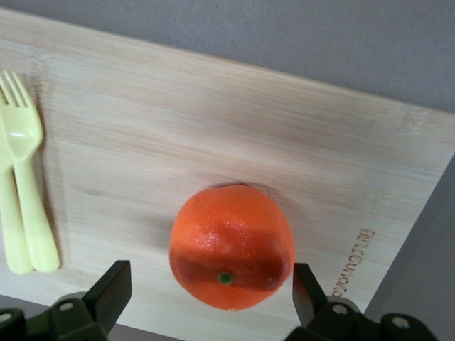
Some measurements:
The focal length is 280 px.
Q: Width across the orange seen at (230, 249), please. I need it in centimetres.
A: Around 7.3 centimetres, I'd say.
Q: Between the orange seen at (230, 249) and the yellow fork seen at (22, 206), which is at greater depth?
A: The yellow fork, it's more distant.
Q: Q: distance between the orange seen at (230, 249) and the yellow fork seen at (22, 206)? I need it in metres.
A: approx 0.164 metres
